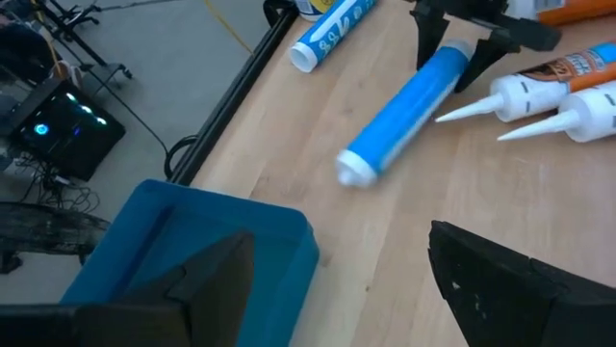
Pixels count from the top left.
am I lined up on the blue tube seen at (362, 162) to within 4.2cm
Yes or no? no
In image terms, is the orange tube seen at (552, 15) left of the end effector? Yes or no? no
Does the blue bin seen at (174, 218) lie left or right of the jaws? Left, judging by the image.
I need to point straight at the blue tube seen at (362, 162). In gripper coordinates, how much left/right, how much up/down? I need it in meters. Move 0.043m right and 0.041m down.
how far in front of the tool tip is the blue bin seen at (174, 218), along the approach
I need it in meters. Approximately 0.291m.
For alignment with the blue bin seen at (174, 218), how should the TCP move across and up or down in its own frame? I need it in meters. Go 0.201m left and 0.147m down.
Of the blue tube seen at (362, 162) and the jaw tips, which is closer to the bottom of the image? The jaw tips are closer to the bottom edge than the blue tube seen at (362, 162).
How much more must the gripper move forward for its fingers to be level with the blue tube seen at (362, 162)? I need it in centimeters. 21.2cm in the pointing direction.
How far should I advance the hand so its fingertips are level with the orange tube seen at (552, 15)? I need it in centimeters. About 32.4cm, forward only.
